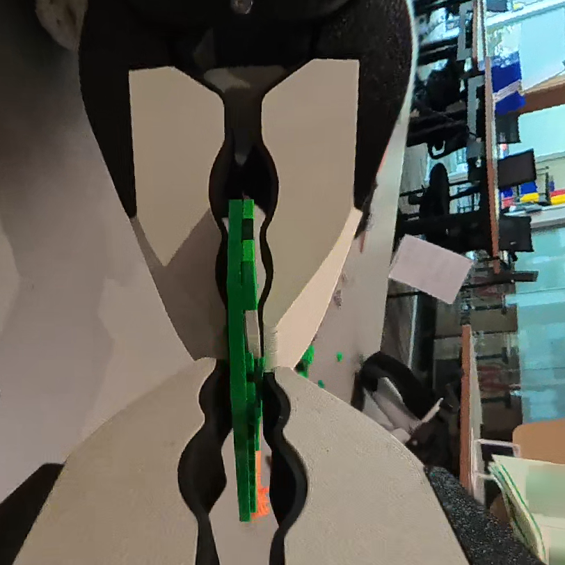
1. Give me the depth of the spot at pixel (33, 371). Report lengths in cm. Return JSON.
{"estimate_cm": 22.1}
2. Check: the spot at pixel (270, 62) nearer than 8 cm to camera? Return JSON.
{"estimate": false}
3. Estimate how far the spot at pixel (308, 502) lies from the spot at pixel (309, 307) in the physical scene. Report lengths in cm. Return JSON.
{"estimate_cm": 8.0}
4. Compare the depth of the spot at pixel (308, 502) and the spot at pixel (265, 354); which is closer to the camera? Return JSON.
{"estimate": "spot at pixel (308, 502)"}
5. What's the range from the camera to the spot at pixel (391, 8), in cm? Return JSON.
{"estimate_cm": 17.7}
